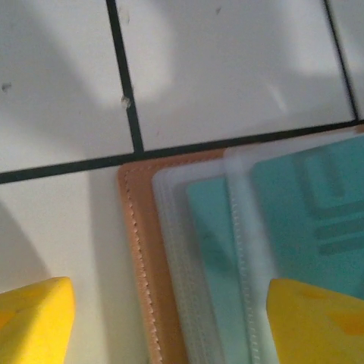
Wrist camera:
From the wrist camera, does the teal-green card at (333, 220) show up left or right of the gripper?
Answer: right
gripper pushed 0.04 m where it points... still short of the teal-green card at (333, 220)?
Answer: no
